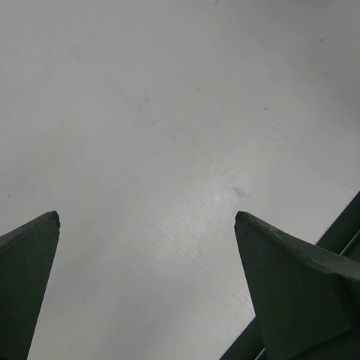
Prompt: Under 20 cm from my fingertips to the dark rail at pixel (358,217)? Answer in JSON.
Response: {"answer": false}

